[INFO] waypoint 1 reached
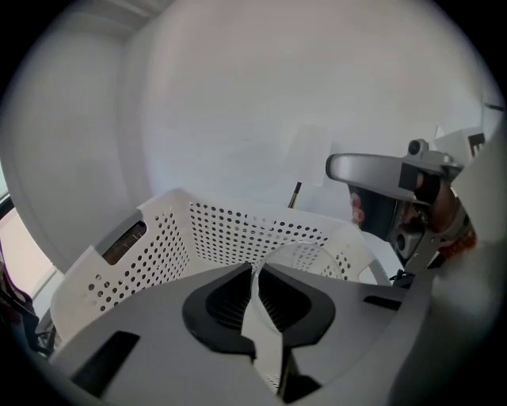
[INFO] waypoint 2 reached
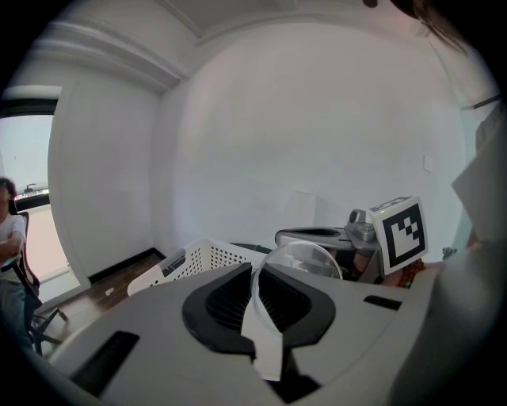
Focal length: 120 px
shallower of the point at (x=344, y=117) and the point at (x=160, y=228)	The point at (x=344, y=117).
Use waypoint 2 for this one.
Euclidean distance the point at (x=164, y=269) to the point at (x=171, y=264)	0.02m.
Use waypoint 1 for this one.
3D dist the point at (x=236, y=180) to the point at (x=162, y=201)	0.43m.
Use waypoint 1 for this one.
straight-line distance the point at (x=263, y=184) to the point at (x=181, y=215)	0.41m.
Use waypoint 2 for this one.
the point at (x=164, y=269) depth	0.22m.
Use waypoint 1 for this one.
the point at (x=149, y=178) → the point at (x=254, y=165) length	0.83m.
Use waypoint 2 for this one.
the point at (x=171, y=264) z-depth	0.23m.
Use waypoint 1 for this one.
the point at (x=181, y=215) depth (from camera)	0.22m.
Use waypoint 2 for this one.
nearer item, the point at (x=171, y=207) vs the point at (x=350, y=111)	The point at (x=350, y=111).
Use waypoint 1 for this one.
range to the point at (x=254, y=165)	0.53m.
